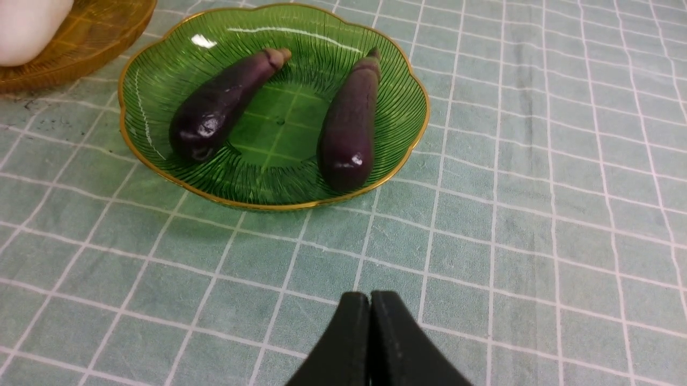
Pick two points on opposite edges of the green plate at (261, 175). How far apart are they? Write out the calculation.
Actual size ~ 24.6 cm
Edges: (121, 116), (428, 97)
Apparent size = sqrt((428 - 121)**2 + (116 - 97)**2) = 308 px
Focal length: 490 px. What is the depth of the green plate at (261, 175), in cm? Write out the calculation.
Depth = focal length * actual size / apparent size = 490 * 24.6 / 308 = 39.1 cm
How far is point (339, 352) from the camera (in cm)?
8.6
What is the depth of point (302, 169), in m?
0.40
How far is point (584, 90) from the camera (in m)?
0.51
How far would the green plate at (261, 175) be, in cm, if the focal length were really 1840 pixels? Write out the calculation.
Depth = focal length * actual size / apparent size = 1840 * 24.6 / 308 = 147.0 cm
